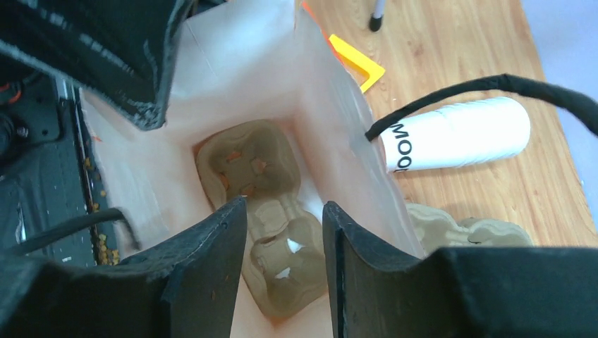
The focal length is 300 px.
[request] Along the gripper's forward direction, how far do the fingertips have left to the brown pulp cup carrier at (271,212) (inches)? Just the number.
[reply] 4
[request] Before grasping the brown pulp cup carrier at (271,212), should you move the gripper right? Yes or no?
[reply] No
